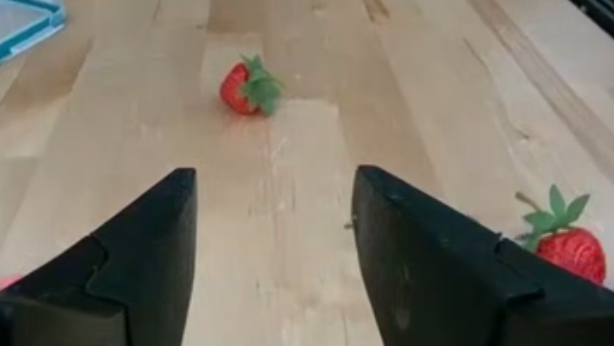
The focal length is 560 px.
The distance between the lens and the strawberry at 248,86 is 14 inches.
